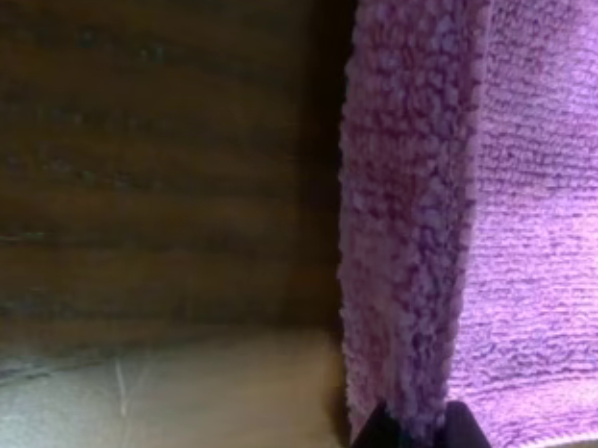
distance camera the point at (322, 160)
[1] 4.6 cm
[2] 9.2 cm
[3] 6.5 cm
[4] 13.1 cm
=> 2
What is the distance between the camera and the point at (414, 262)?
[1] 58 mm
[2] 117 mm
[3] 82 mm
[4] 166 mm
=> 3
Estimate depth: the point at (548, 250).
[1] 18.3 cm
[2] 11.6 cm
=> 2
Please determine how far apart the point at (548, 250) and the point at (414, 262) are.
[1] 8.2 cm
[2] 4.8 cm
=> 2
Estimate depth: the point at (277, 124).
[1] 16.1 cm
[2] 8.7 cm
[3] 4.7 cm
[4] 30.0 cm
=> 2
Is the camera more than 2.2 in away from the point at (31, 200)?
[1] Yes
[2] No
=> 1
